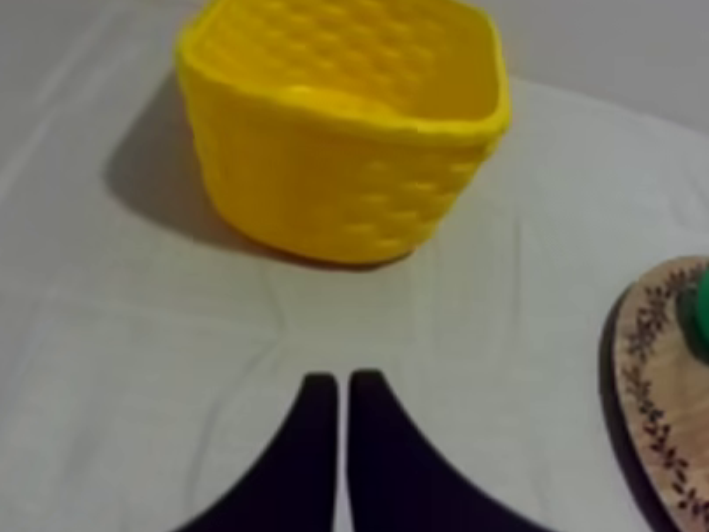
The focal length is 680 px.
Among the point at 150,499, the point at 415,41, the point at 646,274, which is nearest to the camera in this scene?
the point at 150,499

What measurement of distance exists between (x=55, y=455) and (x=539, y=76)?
0.598 m

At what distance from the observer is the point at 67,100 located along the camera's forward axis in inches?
19.97

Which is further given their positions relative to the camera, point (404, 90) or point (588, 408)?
point (404, 90)

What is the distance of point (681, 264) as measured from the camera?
47.3 cm

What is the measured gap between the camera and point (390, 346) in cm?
38.3

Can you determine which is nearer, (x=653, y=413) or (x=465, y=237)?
(x=653, y=413)

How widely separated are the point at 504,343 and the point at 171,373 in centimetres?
19.5

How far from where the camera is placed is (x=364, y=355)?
0.372 meters

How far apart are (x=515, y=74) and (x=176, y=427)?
1.753ft

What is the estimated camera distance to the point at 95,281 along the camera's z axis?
0.373 meters

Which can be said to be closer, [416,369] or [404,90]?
[416,369]

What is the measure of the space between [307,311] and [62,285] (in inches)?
5.68

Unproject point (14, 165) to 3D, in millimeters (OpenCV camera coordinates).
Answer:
(-241, -72, 436)

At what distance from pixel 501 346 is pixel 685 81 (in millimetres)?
455

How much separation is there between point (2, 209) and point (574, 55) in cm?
56.2

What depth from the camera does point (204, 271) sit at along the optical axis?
397mm

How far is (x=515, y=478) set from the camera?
12.91 inches

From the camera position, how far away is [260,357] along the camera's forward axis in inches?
14.05

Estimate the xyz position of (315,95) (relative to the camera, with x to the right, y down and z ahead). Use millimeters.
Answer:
(-32, -140, 545)

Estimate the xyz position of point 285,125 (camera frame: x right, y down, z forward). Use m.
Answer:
(-0.035, -0.071, 0.338)

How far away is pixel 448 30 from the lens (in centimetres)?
50.4

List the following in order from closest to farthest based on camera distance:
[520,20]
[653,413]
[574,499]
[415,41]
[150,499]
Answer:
[150,499] < [574,499] < [653,413] < [415,41] < [520,20]
